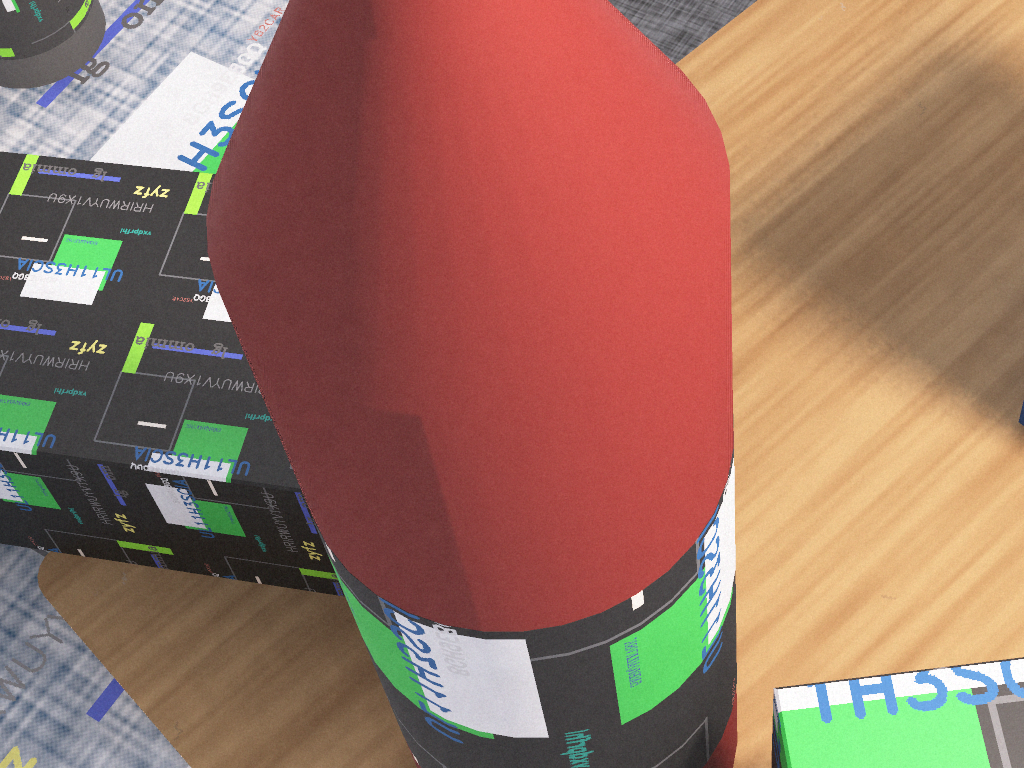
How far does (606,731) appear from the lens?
38.9 cm

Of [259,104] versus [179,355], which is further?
[179,355]

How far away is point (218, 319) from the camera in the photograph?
50.6cm

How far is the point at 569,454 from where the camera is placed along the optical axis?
11.52 inches

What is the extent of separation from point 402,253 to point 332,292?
1.5 centimetres

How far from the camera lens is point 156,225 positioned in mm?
527

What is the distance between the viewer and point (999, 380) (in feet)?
1.773

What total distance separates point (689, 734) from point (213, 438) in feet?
0.503

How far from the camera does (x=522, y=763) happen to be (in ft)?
1.309

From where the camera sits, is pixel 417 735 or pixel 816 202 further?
pixel 816 202

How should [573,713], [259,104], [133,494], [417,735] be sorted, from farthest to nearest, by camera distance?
[133,494] → [417,735] → [573,713] → [259,104]

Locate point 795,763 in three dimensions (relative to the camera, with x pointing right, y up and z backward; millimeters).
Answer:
(61, -81, -388)

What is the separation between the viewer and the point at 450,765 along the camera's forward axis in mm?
419

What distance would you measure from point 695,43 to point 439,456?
1407mm

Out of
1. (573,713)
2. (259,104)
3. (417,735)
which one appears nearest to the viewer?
(259,104)

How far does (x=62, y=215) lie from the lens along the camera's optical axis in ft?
1.750

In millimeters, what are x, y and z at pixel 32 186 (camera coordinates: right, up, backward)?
(-144, 59, -541)

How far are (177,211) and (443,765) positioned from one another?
7.63 inches

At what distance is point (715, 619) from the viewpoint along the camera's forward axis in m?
0.389

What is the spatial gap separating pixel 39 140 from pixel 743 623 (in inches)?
12.13

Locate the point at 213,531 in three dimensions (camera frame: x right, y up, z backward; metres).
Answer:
(-0.084, -0.041, -0.505)

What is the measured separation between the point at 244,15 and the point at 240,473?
0.803ft
